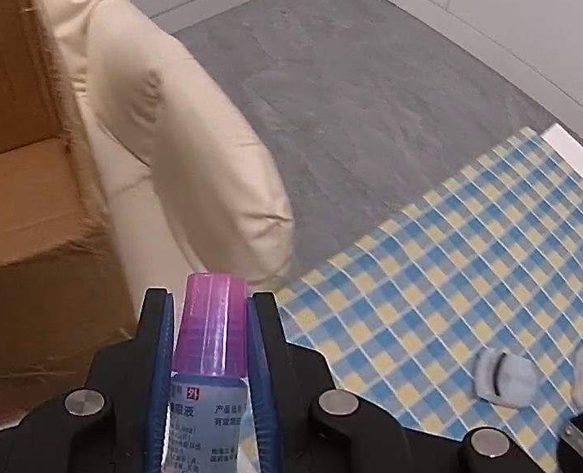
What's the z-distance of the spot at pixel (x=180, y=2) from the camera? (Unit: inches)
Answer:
approx. 46 in
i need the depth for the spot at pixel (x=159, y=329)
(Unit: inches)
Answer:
approx. 4 in
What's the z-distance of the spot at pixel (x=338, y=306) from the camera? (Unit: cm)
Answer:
approx. 37 cm
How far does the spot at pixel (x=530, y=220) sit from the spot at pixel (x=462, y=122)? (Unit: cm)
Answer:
approx. 79 cm
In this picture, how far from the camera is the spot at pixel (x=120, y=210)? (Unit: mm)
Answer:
approx. 449 mm
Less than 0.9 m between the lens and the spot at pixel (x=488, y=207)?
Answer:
yes
